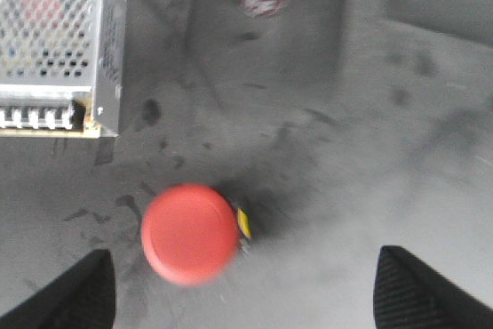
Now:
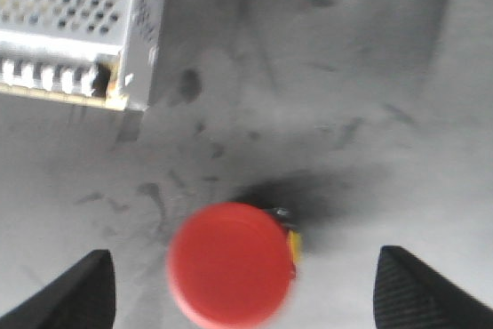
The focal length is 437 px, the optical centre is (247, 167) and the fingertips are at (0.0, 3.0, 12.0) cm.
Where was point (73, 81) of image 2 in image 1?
[55, 118]
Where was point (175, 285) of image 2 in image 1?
[151, 254]
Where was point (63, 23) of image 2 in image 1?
[44, 72]
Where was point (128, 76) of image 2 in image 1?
[99, 108]
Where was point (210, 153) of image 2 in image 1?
[173, 164]
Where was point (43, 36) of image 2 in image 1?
[28, 84]
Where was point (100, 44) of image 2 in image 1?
[75, 86]
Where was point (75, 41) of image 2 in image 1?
[55, 85]
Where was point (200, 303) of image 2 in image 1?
[168, 259]
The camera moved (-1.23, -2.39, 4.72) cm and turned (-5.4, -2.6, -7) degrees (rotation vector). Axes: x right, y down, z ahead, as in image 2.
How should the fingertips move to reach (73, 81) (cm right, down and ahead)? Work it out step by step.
Same point in image 1: (55, 118)
Lens distortion: small
Corrected for the turn = (55, 118) rotated by (5.4, 2.6, 7) degrees = (85, 55)
Parallax in y = 55 - 81 = -26 px
Pixels from centre = 55 - 167 = -112 px
Depth = (focal length * move down - pixels from centre * move ahead) / parallax = (437 * (-2.39) - (-112) * 4.72) / (-26) = (-1044.43 - (-528.64)) / (-26) = -515.79 / (-26) = 19.8 cm
Right of the camera = (x - centre x) * depth / focal length = (73 - 247) * 19.8 / 437 = -7.9 cm
Down from the camera = (y - centre y) * depth / focal length = (81 - 167) * 19.8 / 437 = -3.9 cm
From the fingertips = (right, down, depth) - fingertips = (-7.9, -3.9, 19.8) - (0.0, 3.0, 12.0) = (-7.9, -6.9, 7.8) cm
Would the fingertips close on that exact spot? no
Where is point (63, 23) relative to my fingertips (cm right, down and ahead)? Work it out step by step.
Same point in image 1: (44, 72)
Lens distortion: small
Corrected for the turn = (44, 72) rotated by (5.4, 2.6, 7) degrees = (78, 7)
Parallax in y = 7 - 23 = -16 px
Pixels from centre = 7 - 167 = -160 px
Depth = (focal length * move down - pixels from centre * move ahead) / parallax = (437 * (-2.39) - (-160) * 4.72) / (-16) = (-1044.43 - (-755.2)) / (-16) = -289.23 / (-16) = 18.1 cm
Right of the camera = (x - centre x) * depth / focal length = (63 - 247) * 18.1 / 437 = -7.6 cm
Down from the camera = (y - centre y) * depth / focal length = (23 - 167) * 18.1 / 437 = -6.0 cm
From the fingertips = (right, down, depth) - fingertips = (-7.6, -6.0, 18.1) - (0.0, 3.0, 12.0) = (-7.6, -9.0, 6.1) cm
Would the fingertips close on that exact spot? no
